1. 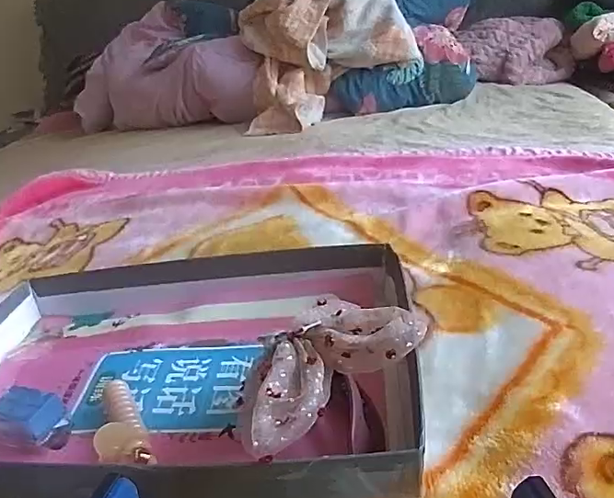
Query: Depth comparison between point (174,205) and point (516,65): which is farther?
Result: point (516,65)
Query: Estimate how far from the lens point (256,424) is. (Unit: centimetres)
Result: 21.5
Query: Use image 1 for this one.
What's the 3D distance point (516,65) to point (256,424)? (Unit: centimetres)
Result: 154.7
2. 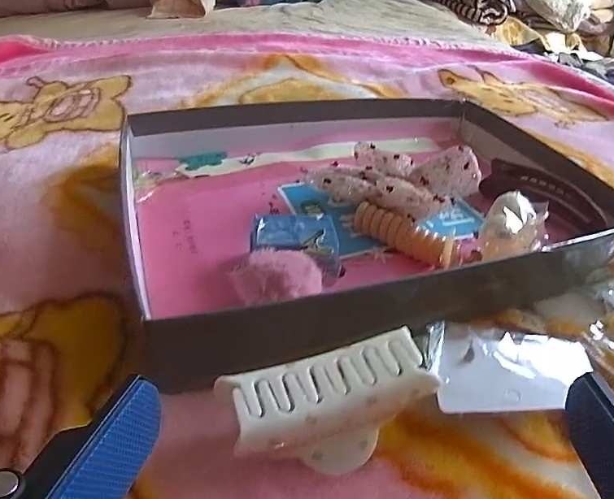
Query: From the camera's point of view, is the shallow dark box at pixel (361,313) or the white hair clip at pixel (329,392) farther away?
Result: shallow dark box
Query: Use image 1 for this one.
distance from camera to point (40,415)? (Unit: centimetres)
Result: 28.1
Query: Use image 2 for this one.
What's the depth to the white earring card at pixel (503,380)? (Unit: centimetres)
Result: 18.9
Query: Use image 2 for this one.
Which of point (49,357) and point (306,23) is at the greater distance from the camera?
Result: point (306,23)
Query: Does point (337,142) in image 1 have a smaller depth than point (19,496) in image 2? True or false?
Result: False.
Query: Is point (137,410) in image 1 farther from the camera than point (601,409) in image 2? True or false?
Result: True.
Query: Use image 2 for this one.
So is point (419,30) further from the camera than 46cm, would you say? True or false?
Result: True.
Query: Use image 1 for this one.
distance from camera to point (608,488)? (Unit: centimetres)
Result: 20.8
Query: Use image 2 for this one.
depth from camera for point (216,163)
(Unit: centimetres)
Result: 36.4
